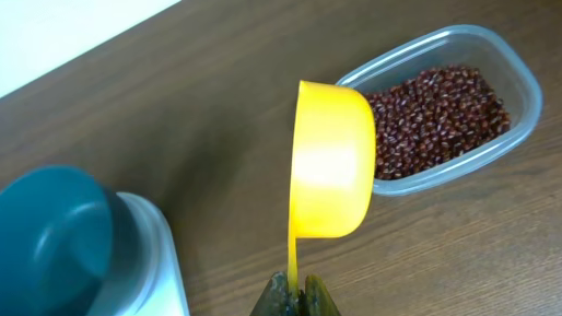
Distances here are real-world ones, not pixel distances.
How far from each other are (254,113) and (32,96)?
37.6cm

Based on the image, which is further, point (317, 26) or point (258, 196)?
point (317, 26)

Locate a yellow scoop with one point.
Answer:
[330,173]

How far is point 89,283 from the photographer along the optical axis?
0.370 meters

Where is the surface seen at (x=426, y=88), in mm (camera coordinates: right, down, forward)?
(133, -64, 317)

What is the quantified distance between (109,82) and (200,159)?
207 mm

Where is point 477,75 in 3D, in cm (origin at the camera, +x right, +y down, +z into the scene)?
(17.7, -7.4, 31.0)

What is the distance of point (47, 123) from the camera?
0.527m

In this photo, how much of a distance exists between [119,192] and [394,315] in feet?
1.061

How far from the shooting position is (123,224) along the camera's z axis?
1.038ft

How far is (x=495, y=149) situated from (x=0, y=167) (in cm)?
61.9

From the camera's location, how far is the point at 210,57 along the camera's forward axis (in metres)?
0.474

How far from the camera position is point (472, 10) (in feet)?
1.243

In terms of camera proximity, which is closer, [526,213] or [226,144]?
[526,213]

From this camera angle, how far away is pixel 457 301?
11.39 inches

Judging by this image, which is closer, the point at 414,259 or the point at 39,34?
the point at 414,259

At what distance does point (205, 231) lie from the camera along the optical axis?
38.7 centimetres

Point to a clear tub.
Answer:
[523, 95]

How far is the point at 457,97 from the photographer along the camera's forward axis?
307mm
